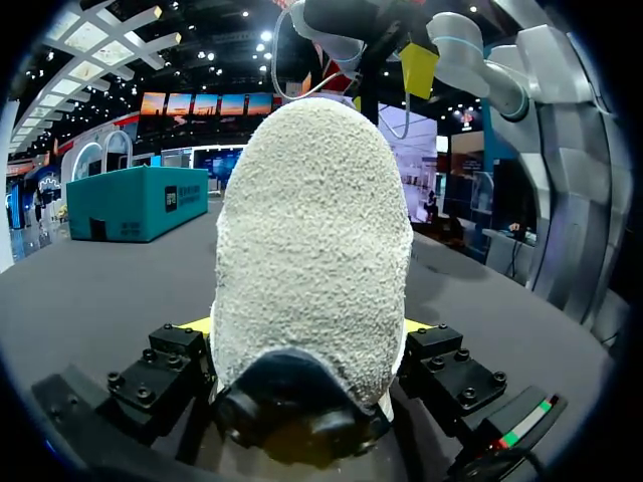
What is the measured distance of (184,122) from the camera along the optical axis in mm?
4300

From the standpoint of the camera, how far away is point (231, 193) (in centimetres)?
5.3

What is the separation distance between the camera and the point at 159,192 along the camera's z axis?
1.082 ft

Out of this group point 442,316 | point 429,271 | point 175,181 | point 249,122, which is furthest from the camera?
point 249,122

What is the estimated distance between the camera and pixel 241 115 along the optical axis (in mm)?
4842

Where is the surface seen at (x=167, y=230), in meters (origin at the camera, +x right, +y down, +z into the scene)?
(-0.314, -0.021, 0.375)

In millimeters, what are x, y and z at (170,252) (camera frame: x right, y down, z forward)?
(-224, 19, 276)

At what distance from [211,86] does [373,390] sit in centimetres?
653.8

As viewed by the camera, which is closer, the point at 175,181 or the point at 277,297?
the point at 277,297

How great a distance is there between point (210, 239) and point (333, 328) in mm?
370

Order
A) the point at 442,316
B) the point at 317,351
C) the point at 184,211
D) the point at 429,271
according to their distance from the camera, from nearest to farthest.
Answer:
1. the point at 317,351
2. the point at 442,316
3. the point at 429,271
4. the point at 184,211

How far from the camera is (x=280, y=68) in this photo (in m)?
4.054

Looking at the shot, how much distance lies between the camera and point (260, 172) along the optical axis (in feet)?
0.165

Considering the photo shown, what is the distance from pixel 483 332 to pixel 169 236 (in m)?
0.505

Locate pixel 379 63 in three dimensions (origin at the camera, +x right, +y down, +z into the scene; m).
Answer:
(0.074, -0.203, 0.173)

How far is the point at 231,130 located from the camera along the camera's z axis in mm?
4874

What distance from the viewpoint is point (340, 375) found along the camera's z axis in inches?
1.77

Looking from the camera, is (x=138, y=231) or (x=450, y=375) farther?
(x=138, y=231)

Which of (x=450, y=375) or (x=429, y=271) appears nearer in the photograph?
(x=450, y=375)

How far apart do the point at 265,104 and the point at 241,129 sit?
3.230ft

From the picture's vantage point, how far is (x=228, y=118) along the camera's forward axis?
4.745 metres

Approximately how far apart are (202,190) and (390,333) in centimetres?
65.8

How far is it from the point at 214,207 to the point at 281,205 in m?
0.788
